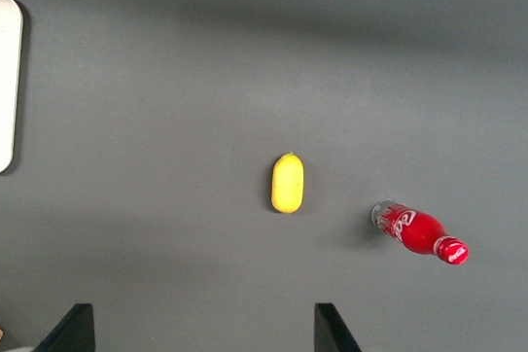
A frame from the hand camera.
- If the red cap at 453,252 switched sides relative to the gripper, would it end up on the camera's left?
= yes
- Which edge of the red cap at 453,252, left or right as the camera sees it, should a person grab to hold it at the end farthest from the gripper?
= right
